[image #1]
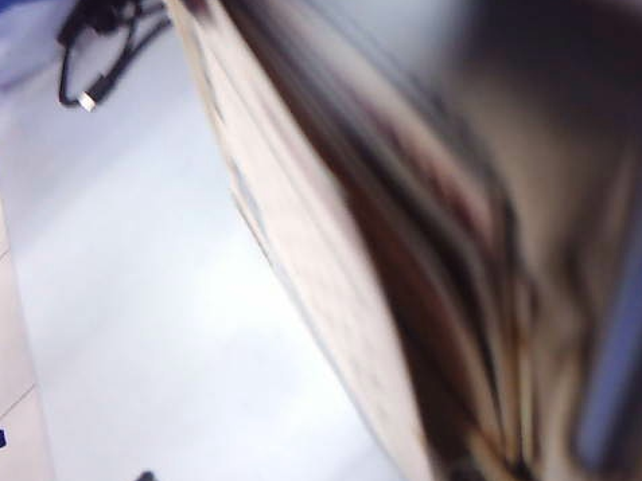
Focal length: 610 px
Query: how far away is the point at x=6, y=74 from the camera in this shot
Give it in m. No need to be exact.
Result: Estimated at 0.48 meters.
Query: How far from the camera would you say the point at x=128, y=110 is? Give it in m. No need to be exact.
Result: Depth: 0.37 meters.
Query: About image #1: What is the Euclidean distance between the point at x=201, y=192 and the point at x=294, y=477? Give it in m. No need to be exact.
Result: Approximately 0.15 meters.
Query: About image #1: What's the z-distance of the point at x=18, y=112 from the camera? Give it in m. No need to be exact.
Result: 0.47 meters from the camera.
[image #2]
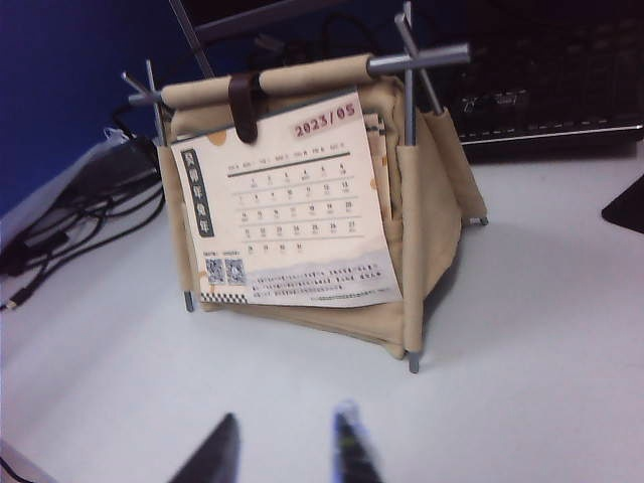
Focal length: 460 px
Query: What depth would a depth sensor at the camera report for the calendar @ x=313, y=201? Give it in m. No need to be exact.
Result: Looks like 0.25 meters.
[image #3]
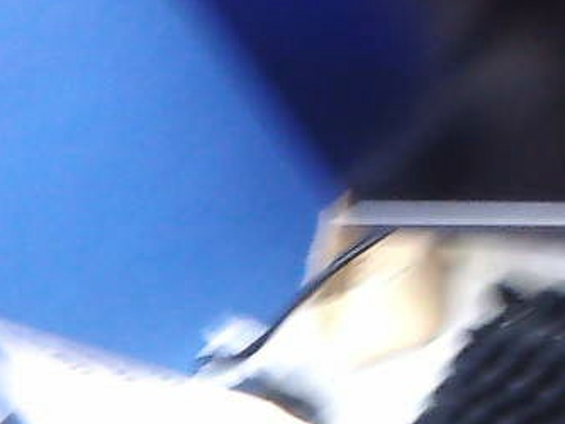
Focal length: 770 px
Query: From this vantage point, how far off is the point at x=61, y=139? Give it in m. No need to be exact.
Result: Roughly 0.52 meters from the viewpoint.
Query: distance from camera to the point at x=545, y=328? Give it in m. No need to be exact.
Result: About 0.35 meters.
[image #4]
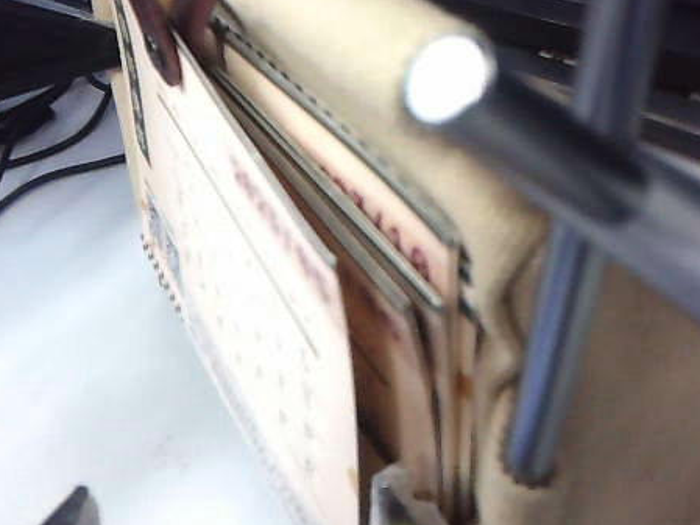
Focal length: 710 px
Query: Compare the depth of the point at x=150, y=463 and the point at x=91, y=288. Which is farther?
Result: The point at x=91, y=288, I'd say.
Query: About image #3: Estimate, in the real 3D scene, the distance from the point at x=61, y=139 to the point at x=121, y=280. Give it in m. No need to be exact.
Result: Best guess: 0.10 meters.
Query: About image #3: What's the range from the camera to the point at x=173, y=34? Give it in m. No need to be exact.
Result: Looks like 0.54 meters.
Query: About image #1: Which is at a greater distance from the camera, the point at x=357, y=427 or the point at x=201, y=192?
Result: The point at x=201, y=192 is more distant.
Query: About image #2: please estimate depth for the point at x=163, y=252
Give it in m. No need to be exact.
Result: Somewhere near 0.44 meters.
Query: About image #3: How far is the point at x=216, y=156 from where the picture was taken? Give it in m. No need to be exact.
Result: Its depth is about 0.57 meters.
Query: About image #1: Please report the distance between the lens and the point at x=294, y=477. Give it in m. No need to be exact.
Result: I'd say 0.20 meters.
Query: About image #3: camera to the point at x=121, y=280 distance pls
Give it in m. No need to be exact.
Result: The camera is 0.55 meters from the point at x=121, y=280.
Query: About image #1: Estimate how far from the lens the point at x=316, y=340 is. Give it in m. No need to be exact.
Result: 0.22 meters, roughly.
